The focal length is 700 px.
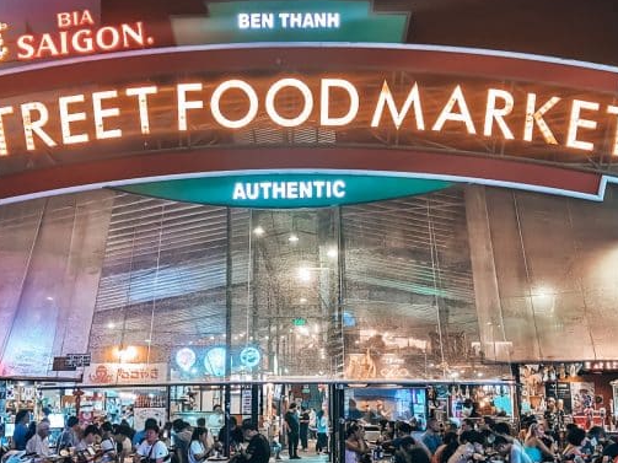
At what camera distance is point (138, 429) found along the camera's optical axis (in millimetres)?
20192

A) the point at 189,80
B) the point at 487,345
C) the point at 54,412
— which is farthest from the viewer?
the point at 54,412

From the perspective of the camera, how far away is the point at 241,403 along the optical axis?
21.0m

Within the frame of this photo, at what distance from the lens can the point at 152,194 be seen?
15.0 metres

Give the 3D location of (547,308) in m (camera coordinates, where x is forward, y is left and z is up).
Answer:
(13.76, -4.64, -1.51)

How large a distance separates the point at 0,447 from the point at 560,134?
1252 cm

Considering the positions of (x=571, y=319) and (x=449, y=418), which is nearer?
(x=571, y=319)

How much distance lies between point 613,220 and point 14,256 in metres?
12.6

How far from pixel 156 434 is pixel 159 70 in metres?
7.34

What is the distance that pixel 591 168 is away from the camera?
1450cm

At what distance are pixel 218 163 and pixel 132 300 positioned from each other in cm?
326

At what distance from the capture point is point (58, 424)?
2069 centimetres

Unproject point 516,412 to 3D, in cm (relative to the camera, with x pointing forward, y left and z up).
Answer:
(1524, -451, -393)

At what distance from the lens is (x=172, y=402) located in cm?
2054

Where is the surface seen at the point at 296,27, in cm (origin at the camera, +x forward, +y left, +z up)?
(1575, 28, 451)

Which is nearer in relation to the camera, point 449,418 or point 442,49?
point 442,49

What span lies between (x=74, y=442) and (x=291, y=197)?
7.05 metres

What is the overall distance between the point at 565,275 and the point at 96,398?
1597 centimetres

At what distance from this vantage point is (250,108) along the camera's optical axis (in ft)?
46.9

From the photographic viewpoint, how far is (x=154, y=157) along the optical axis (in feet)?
46.7

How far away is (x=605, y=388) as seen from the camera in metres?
22.9

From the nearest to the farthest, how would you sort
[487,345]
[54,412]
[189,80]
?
1. [487,345]
2. [189,80]
3. [54,412]
